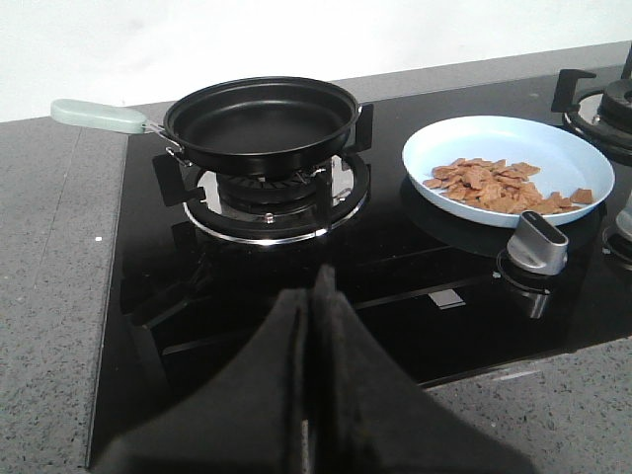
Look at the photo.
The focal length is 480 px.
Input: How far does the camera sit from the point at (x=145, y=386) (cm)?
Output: about 30.2 cm
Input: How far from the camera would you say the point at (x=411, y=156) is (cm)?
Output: about 47.8 cm
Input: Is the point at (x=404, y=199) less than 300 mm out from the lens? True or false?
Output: false
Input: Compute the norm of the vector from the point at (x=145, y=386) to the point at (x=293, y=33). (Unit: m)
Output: about 0.517 m
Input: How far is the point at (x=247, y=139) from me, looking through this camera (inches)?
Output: about 17.0 in
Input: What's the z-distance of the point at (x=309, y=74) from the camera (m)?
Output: about 0.710 m
